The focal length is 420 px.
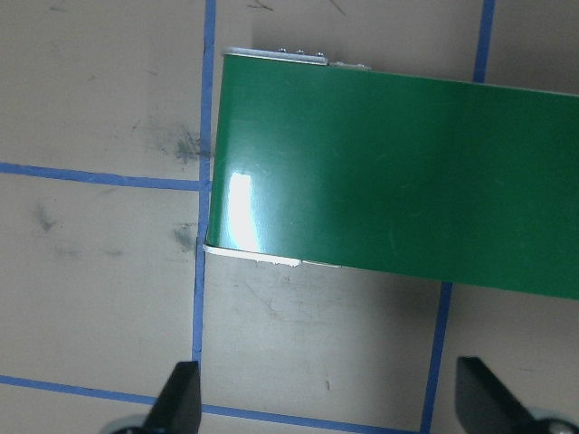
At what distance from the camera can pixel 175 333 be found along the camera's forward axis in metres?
0.433

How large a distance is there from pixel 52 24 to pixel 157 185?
18.0 cm

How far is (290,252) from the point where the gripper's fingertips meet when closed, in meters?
0.176

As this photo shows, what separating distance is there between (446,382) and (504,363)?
0.190 feet

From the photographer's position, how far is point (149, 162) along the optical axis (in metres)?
0.406

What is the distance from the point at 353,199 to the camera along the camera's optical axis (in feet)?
1.065

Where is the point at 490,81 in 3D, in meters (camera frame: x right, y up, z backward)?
(0.172, 0.118, -0.365)

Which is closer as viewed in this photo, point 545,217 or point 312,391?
point 545,217

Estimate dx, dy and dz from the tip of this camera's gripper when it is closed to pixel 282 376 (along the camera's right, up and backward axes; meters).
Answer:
(-0.023, -0.106, -0.269)

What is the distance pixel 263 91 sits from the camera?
1.042 feet

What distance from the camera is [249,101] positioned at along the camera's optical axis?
0.320 m

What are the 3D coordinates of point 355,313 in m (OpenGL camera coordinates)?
(0.061, -0.095, -0.411)

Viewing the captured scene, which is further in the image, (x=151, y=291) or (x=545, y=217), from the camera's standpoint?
(x=151, y=291)

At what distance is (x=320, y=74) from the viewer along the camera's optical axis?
0.312 meters

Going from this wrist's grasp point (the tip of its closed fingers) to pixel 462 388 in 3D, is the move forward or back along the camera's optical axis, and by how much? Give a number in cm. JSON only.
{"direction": "back", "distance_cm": 2.1}

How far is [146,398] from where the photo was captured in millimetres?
449

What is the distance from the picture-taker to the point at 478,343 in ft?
1.327

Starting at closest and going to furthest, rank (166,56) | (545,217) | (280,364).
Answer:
(545,217) → (166,56) → (280,364)

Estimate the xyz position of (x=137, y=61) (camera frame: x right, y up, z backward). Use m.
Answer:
(-0.146, 0.145, -0.392)

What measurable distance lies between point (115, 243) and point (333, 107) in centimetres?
26.1

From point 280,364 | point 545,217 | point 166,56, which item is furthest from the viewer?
point 280,364

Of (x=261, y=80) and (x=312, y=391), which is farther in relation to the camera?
(x=312, y=391)

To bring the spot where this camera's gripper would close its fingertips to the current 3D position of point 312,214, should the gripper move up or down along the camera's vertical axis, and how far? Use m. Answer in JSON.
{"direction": "up", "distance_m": 0.060}

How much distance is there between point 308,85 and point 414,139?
0.293 ft

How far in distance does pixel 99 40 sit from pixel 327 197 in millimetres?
265

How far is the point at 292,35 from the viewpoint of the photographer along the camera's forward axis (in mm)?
375

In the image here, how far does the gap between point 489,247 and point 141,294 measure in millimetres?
330
